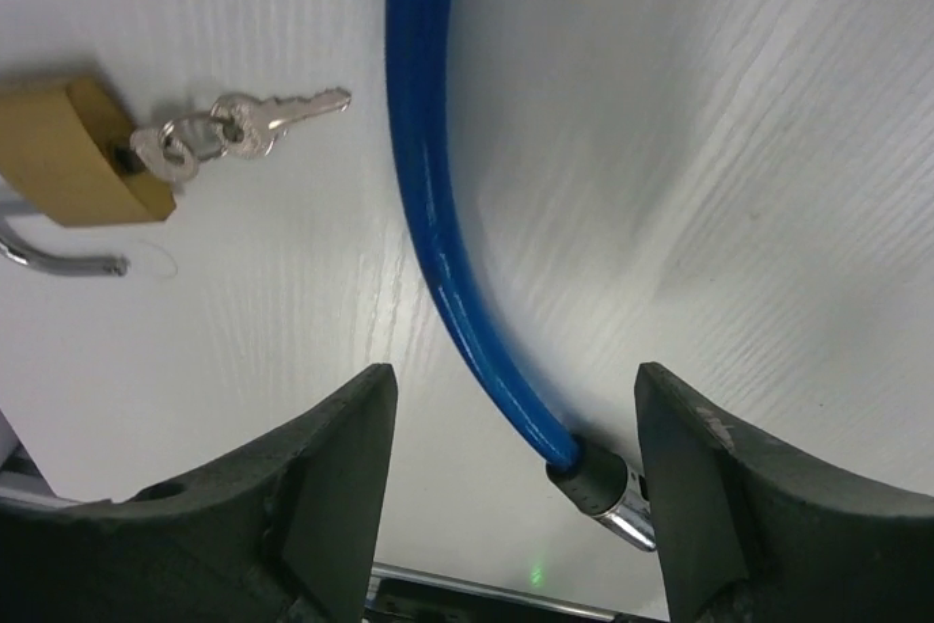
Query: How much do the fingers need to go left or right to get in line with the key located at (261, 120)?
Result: left: 0.059 meters
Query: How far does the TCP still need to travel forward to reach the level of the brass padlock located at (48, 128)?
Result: approximately 0.033 meters
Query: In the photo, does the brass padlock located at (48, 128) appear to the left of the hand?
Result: yes
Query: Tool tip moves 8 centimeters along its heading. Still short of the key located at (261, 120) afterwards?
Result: no
